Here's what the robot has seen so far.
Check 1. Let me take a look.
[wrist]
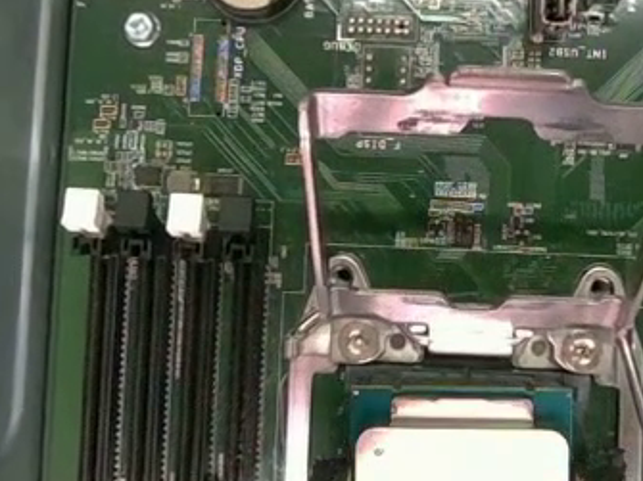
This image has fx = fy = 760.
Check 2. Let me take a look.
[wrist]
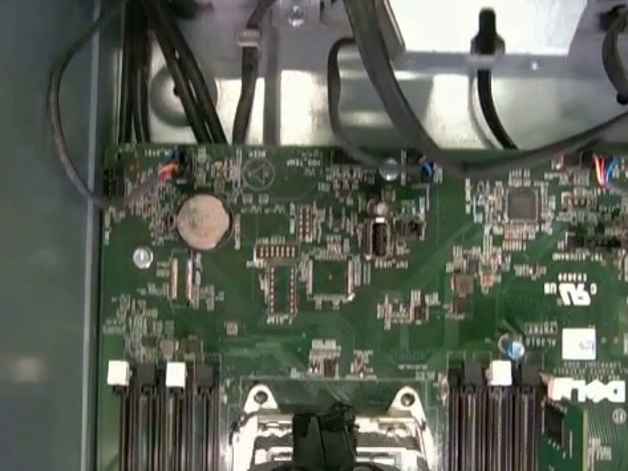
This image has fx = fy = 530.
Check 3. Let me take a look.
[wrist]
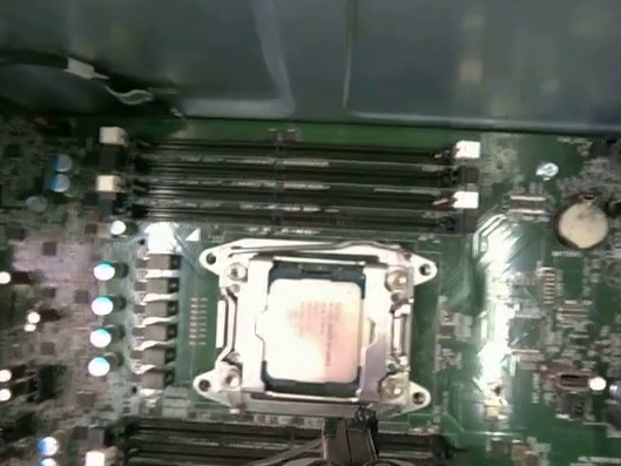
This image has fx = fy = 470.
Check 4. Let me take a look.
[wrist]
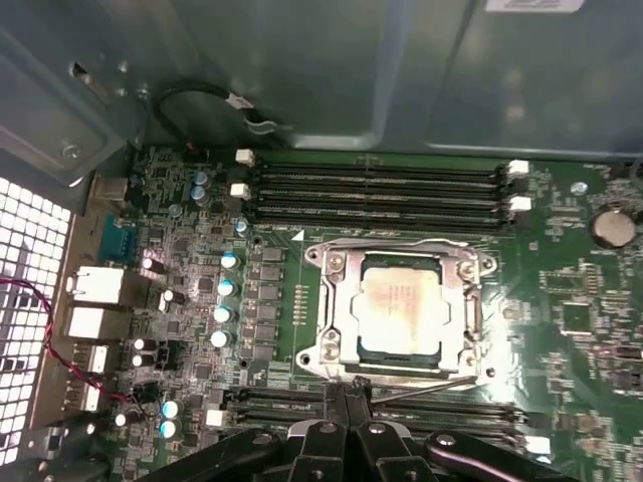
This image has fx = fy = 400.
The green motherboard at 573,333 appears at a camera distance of 20.7 cm.
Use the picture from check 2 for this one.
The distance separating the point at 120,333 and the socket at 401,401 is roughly 11.2 cm.
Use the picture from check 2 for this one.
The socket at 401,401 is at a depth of 20.8 cm.
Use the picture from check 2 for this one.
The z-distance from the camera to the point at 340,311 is 20.6 cm.
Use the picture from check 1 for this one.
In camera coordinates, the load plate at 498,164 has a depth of 16.3 cm.
